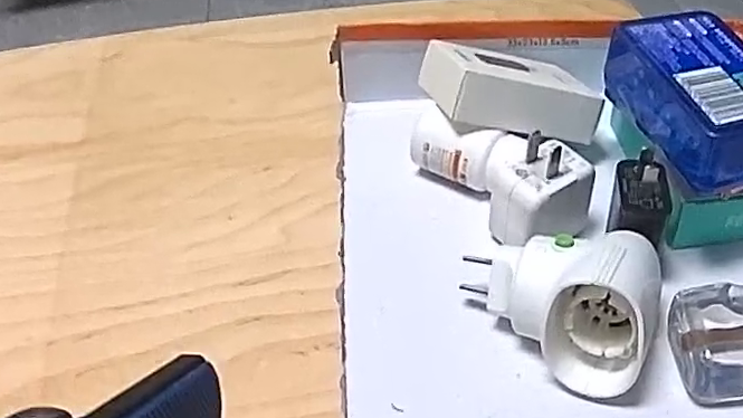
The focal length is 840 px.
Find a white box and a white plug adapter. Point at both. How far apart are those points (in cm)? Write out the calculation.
White box: pixel (479, 87), depth ~ 34.1 cm
White plug adapter: pixel (579, 298), depth ~ 28.3 cm
Gap across the image ~ 8.5 cm
Depth gap = 34.1 - 28.3 = 5.8 cm
Distance = sqrt(gap across the image**2 + depth gap**2) = sqrt(8.5**2 + 5.8**2) = 10.3 cm
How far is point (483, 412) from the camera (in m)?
0.28
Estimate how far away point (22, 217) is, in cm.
33.3
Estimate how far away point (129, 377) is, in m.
0.28
